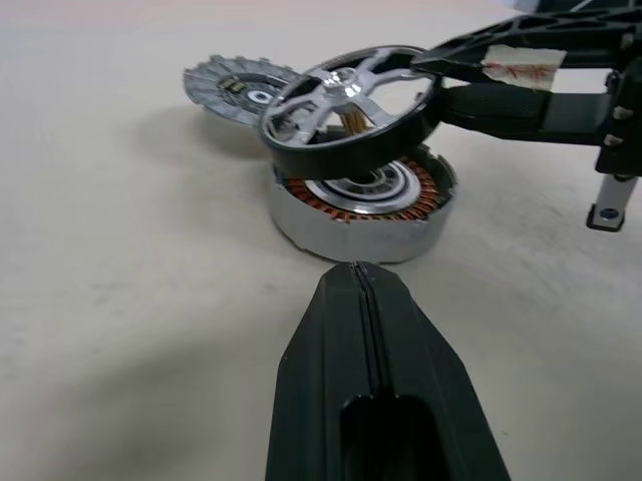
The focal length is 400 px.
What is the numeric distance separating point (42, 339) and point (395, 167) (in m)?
0.171

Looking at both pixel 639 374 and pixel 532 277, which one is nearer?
pixel 639 374

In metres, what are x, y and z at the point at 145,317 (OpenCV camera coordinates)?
(-0.067, 0.029, 0.152)

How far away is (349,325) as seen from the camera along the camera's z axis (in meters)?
0.070

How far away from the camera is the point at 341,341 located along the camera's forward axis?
0.066m

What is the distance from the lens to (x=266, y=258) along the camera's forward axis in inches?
7.21

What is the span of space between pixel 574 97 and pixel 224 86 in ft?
0.607

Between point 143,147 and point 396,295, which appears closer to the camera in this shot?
point 396,295

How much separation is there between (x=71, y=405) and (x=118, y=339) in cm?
2.6

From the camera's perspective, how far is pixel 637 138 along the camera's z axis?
0.402 feet

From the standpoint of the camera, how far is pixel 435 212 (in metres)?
0.173

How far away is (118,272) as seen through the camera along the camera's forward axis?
167 millimetres

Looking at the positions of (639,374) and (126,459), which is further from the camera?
(639,374)

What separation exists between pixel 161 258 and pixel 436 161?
14.7 cm

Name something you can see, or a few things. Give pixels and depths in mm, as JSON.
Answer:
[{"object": "lid", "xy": [236, 84], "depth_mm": 250}, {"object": "motor housing", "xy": [361, 200], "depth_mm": 185}, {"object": "spoked rotor", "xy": [351, 105], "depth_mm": 165}]

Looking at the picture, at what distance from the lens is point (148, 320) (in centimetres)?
15.1

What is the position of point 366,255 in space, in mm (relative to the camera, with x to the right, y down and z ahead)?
(21, 6, 175)

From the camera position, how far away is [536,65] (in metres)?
0.131
